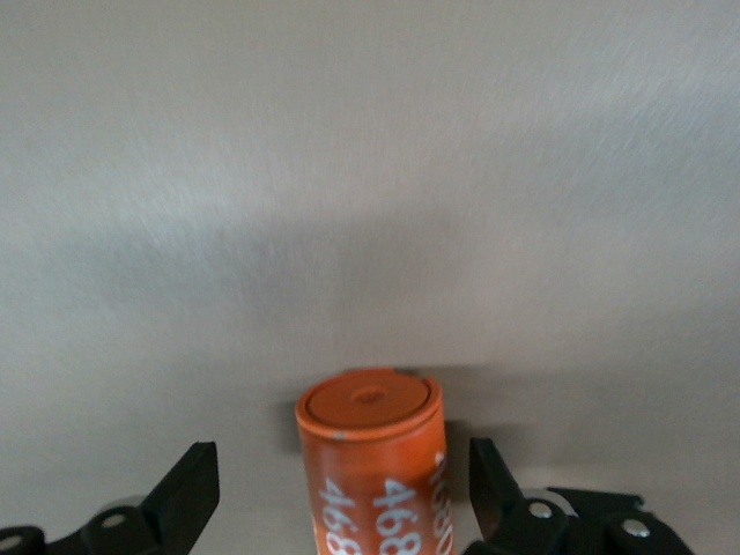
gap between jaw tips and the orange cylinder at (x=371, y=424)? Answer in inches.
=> Roughly 1.8 in
